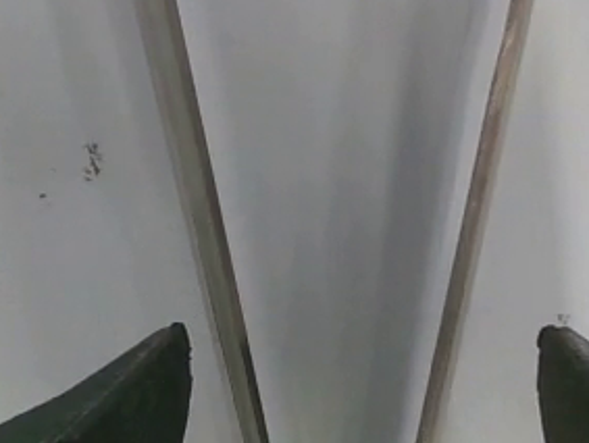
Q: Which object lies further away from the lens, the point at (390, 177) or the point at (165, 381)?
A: point at (390, 177)
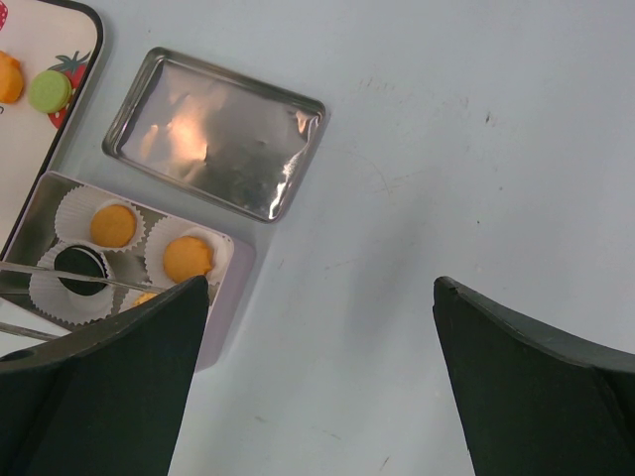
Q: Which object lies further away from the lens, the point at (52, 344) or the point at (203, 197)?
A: point at (203, 197)
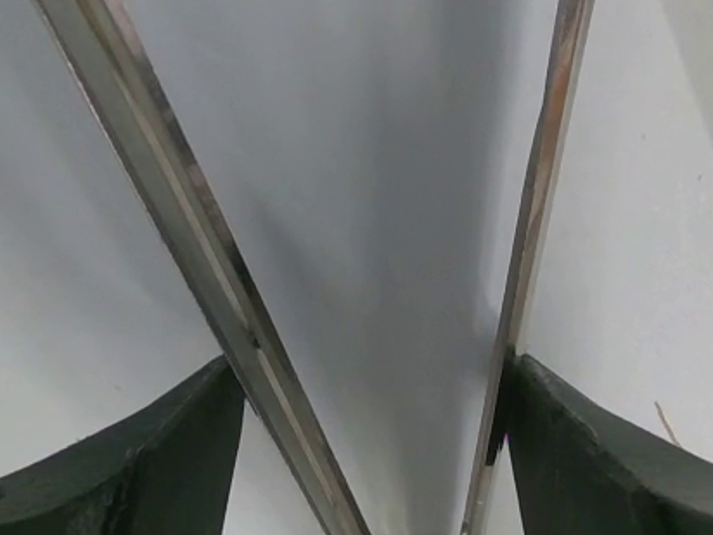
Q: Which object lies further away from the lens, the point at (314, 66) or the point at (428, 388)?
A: point at (428, 388)
